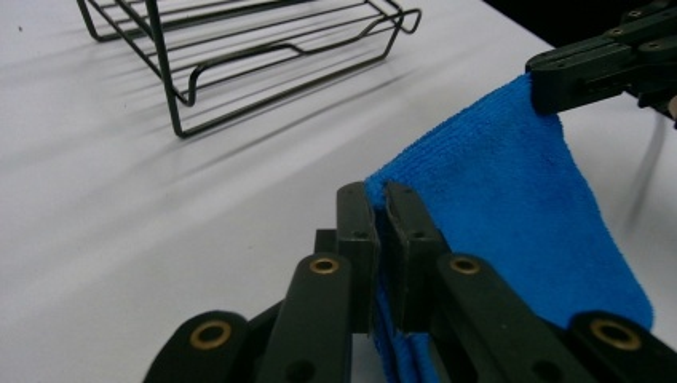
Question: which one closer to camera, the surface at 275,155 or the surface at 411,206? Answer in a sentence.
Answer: Pretty sure it's the surface at 411,206.

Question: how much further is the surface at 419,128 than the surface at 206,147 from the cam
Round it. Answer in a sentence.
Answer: The gap is 6 cm.

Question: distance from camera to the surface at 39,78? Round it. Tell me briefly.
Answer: Depth: 21 cm.

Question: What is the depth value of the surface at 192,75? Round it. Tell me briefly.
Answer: 16 cm, roughly.

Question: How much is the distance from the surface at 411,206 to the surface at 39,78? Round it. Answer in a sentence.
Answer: It's about 24 cm.

